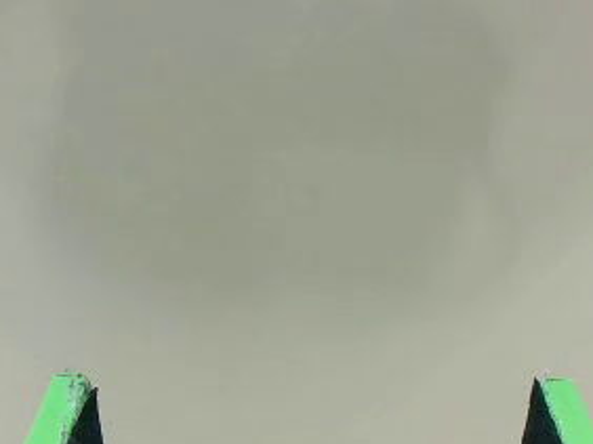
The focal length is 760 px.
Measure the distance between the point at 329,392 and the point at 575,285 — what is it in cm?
13.7

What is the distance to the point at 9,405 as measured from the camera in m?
0.340

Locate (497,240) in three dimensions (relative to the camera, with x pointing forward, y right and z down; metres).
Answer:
(0.377, 0.102, 0.010)

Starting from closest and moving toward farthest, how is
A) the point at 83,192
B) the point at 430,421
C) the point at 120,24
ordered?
the point at 430,421, the point at 83,192, the point at 120,24

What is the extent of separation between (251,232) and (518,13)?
202 mm

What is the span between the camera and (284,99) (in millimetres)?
394

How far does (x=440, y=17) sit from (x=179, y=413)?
10.02 inches

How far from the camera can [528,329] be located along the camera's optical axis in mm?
365

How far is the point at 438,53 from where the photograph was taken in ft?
1.335

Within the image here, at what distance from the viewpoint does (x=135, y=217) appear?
1.216ft

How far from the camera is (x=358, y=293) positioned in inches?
14.41

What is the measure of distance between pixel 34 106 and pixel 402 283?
0.696 ft

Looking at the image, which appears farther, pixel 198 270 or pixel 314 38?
pixel 314 38

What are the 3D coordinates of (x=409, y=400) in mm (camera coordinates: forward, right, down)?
(352, 53, 85)

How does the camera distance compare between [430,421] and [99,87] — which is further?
[99,87]

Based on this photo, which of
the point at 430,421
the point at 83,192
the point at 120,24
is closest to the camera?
the point at 430,421

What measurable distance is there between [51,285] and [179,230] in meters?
0.069

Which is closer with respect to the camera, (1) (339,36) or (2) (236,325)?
(2) (236,325)

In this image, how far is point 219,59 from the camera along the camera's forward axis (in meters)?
0.398

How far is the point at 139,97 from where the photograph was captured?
0.390 m

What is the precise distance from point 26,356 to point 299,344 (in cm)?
13.2

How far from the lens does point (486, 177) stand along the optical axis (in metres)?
0.387

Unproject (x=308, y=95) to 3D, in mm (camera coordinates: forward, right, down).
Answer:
(395, 6, -66)
